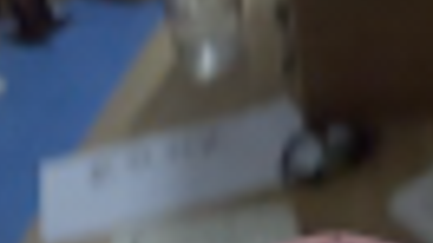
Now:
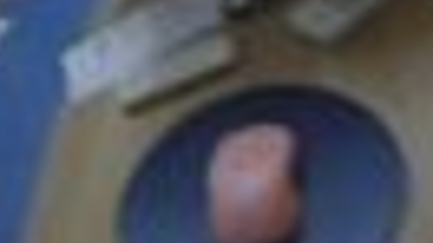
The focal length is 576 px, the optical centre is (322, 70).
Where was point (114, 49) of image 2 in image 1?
[116, 181]
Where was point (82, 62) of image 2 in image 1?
[67, 186]
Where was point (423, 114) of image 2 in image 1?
out of view
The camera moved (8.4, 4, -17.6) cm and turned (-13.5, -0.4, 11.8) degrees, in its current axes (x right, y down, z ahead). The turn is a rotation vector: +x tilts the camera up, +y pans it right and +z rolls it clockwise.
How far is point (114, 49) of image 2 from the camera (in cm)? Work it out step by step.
Same point in image 1: (116, 181)
Lens distortion: too large to triangulate
Depth by eye ≈ 60.1 cm
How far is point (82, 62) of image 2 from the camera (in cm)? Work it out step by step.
Same point in image 1: (67, 186)
Lens distortion: too large to triangulate
Depth by eye ≈ 59.8 cm
